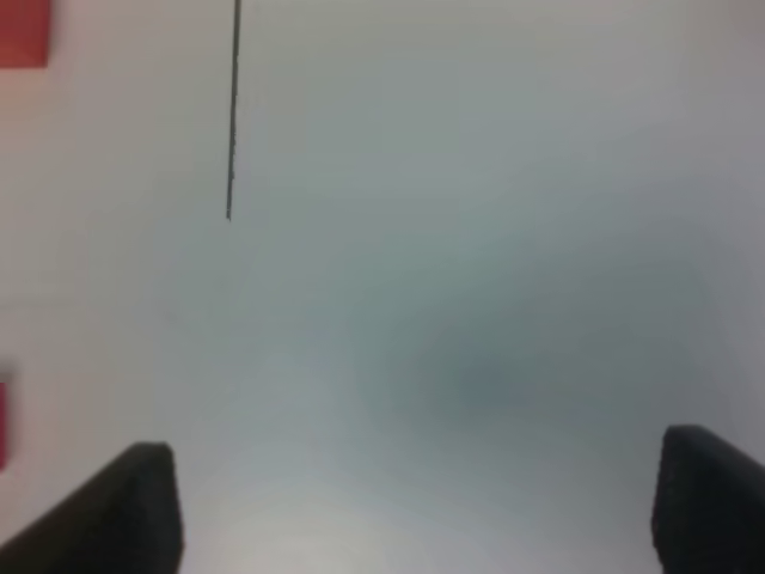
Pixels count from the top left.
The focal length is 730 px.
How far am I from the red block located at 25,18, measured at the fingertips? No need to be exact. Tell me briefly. Around 30 centimeters, I'd say.
